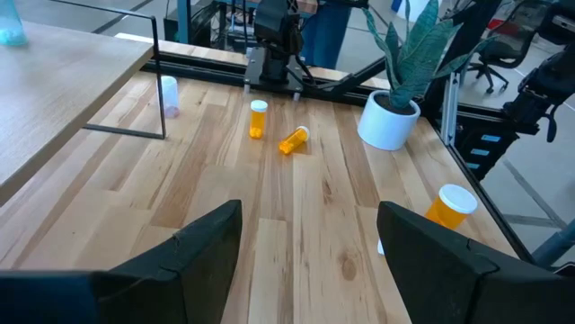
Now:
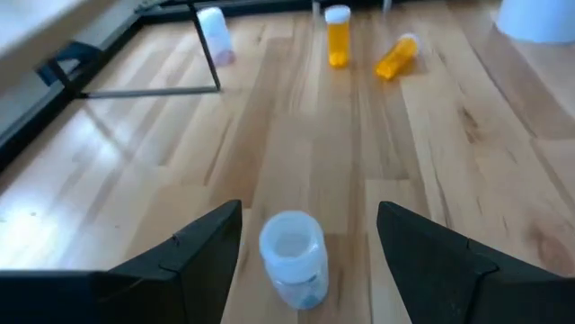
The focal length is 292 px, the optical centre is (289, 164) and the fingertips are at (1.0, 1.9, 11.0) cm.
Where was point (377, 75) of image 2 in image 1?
[279, 149]
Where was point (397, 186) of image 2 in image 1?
[277, 224]
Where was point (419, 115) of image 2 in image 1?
[299, 181]
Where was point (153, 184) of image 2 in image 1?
[104, 203]
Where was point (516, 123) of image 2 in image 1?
[351, 195]
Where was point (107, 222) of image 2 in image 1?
[64, 228]
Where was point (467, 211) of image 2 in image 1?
[313, 242]
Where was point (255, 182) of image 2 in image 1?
[186, 212]
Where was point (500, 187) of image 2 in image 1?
[333, 231]
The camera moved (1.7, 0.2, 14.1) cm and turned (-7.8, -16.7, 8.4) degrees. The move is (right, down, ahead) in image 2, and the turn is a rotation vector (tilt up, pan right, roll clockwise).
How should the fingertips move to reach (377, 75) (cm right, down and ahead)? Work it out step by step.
Same point in image 1: (279, 149)
Lens distortion: small
With the camera's turn undone = (279, 149) rotated by (7.8, 16.7, -8.4) degrees = (361, 103)
Disparity in y = 103 - 75 = 28 px
Pixels from centre = 103 - 164 = -61 px
Depth = (focal length · move down - pixels from centre · move ahead) / disparity = (292 · 0.2 - (-61) · 14.1) / 28 = (58.4 - (-860.1)) / 28 = 918.5 / 28 = 32.8 cm
Right of the camera ≈ 10.0 cm
Down from the camera ≈ -10.1 cm
Offset = (right, down, depth) - fingertips = (10.0, -10.1, 32.8) - (1.0, 1.9, 11.0) = (9.0, -12.0, 21.8) cm
Would closing now pinch that exact spot? no
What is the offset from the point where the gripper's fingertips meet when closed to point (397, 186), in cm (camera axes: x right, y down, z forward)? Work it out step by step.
Same point in image 1: (277, 224)
Lens distortion: small
With the camera's turn undone = (277, 224) rotated by (7.8, 16.7, -8.4) degrees = (369, 179)
Disparity in x = 369 - 397 = -28 px
Pixels from centre = 369 - 289 = 80 px
Depth = (focal length · move right - pixels from centre · move ahead) / disparity = (292 · 1.7 - 80 · 14.1) / (-28) = (496.4 - 1128) / (-28) = -631.6 / (-28) = 22.6 cm
Right of the camera = (x - centre x) · depth / focal length = (397 - 289) · 22.6 / 292 = 8.4 cm
Down from the camera = (y - centre y) · depth / focal length = (186 - 164) · 22.6 / 292 = 1.7 cm
Offset = (right, down, depth) - fingertips = (8.4, 1.7, 22.6) - (1.0, 1.9, 11.0) = (7.4, -0.2, 11.6) cm
Would closing now pinch that exact spot? no
